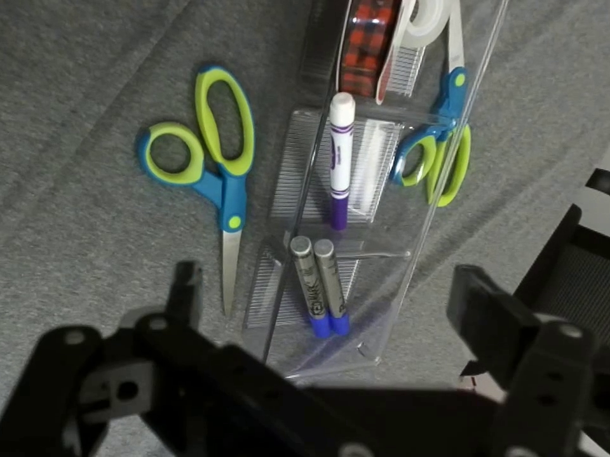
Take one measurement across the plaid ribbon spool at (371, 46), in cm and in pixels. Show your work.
Actual size ~ 2.5 cm
Edges: (344, 39), (387, 50)
Apparent size = sqrt((387 - 344)**2 + (50 - 39)**2) = 44 px
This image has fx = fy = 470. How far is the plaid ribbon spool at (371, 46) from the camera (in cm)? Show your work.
Depth = focal length * actual size / apparent size = 470 * 2.5 / 44 = 26.7 cm
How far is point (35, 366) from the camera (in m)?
0.10
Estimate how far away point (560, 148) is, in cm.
50.0
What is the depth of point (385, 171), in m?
0.41
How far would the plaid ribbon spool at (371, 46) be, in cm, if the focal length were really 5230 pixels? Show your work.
Depth = focal length * actual size / apparent size = 5230 * 2.5 / 44 = 297.2 cm
